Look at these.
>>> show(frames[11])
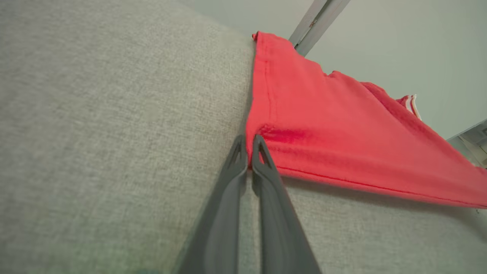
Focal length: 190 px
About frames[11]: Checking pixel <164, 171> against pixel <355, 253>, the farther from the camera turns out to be pixel <355, 253>.
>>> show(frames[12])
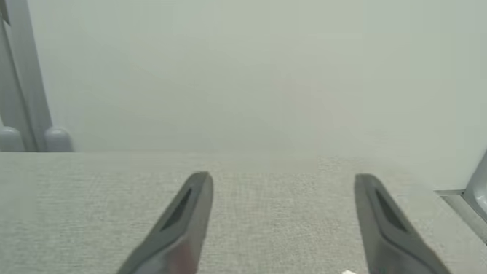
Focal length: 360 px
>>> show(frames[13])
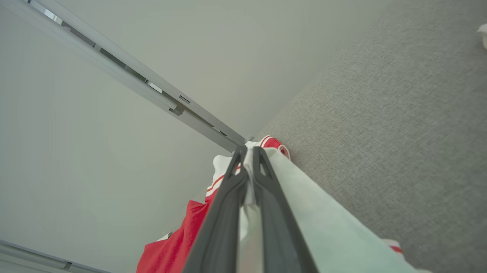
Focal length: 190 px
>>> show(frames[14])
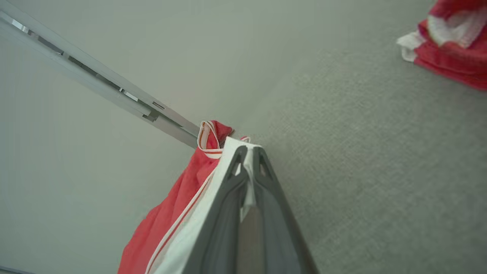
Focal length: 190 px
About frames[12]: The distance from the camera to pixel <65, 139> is 64.1 cm.
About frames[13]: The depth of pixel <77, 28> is 45.6 cm.
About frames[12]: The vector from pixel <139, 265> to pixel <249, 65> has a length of 57.3 cm.
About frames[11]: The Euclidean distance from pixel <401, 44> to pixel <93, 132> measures 75.0 cm.
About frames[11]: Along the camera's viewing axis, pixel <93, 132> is 8.7 cm out.
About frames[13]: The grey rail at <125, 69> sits 52.3 cm from the camera.
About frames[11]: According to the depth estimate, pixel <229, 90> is 15.2 cm from the camera.
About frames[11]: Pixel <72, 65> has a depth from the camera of 10.3 cm.
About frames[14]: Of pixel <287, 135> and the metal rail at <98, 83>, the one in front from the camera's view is pixel <287, 135>.
